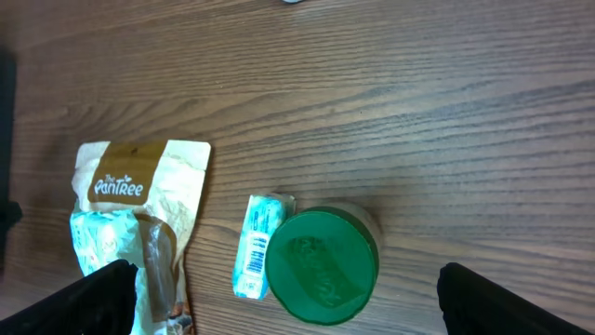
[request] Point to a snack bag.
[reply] (139, 201)
